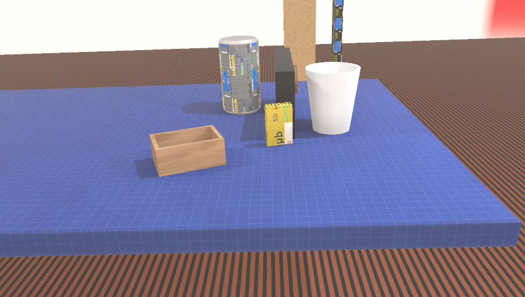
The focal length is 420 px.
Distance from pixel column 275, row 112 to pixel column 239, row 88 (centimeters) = 15.0
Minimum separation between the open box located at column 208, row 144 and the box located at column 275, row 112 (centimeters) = 6.8
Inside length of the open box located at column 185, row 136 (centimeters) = 7.3
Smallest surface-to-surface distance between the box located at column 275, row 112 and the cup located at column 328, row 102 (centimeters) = 4.5
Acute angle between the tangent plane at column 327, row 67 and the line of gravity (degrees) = 8
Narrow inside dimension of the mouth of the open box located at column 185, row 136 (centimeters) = 4.7
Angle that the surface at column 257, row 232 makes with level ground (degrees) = 90
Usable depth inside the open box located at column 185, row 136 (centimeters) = 3.0
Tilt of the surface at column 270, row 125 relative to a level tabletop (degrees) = 90
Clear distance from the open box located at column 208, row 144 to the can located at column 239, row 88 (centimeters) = 14.5
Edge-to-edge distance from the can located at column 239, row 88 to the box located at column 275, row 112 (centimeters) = 13.7
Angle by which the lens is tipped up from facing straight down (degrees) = 67
